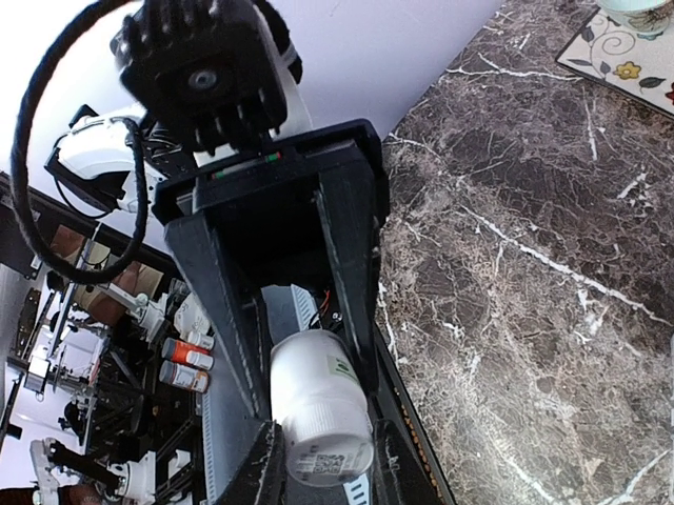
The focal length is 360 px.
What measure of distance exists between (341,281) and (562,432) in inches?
10.06

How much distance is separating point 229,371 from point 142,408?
2184 mm

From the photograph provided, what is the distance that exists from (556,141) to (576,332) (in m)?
0.219

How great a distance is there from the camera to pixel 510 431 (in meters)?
0.263

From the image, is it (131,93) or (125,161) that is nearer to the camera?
(131,93)

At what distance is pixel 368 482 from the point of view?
13.58 inches

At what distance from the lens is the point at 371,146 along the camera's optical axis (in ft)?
0.472

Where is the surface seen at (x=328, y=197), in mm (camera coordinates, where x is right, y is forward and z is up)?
(0, 127, 20)

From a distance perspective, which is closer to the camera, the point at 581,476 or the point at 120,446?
the point at 581,476

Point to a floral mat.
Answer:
(632, 58)

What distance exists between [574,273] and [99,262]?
3.167 feet

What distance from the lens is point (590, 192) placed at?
290mm

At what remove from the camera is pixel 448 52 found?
592 millimetres

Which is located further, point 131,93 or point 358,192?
point 358,192

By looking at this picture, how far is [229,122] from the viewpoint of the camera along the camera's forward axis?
0.096 metres

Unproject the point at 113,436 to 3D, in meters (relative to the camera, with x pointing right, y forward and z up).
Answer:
(-1.946, 2.597, -1.659)

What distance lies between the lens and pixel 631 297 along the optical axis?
0.226 metres

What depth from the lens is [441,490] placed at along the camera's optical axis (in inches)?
11.04
